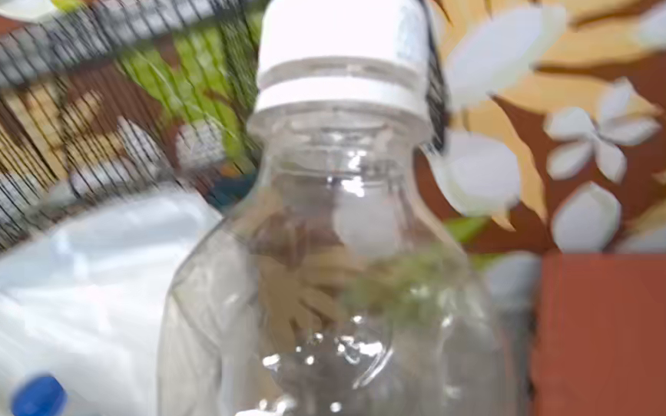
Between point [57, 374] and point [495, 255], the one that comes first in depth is point [57, 374].
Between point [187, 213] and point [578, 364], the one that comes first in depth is point [187, 213].
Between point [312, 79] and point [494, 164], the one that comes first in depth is point [312, 79].
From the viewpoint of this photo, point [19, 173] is 489 mm away.
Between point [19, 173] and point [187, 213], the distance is 301 mm.
